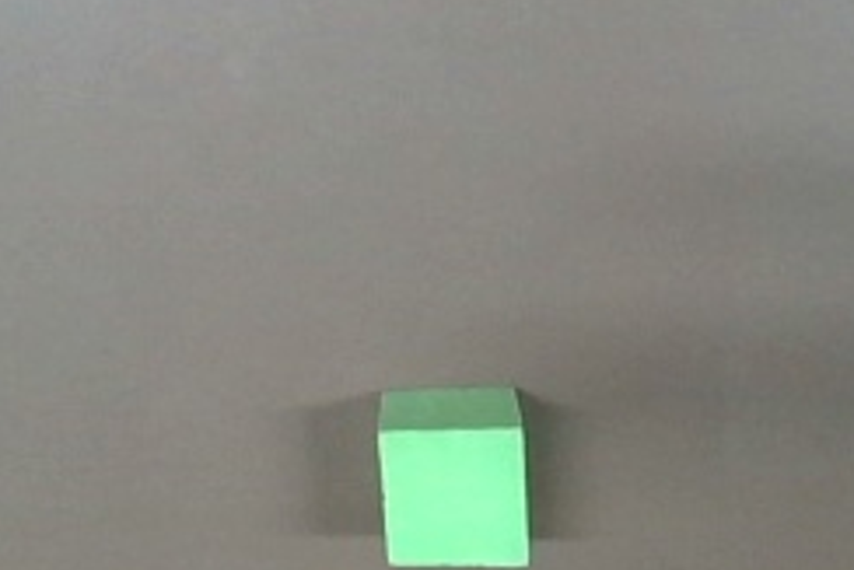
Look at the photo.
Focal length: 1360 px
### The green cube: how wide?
Approximately 6.1 cm.

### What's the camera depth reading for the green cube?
Approximately 56.0 cm.

